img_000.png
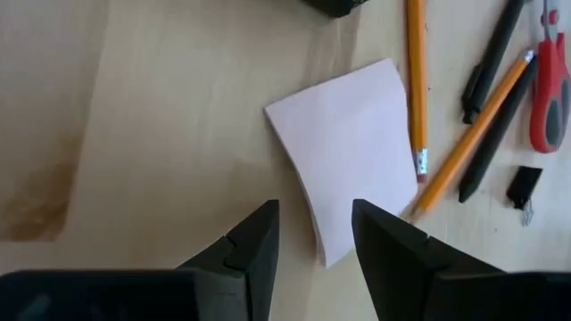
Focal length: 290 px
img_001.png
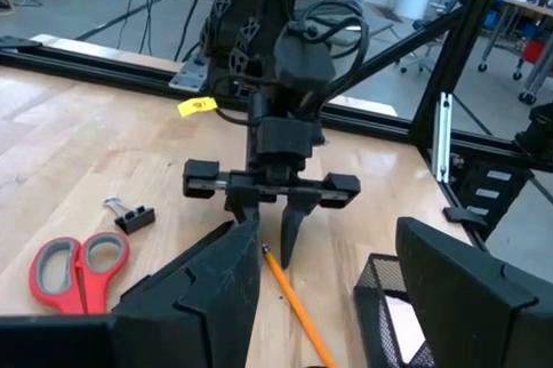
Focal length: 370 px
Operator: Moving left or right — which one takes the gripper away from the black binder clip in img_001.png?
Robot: right
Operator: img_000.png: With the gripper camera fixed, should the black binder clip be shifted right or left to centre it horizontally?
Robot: left
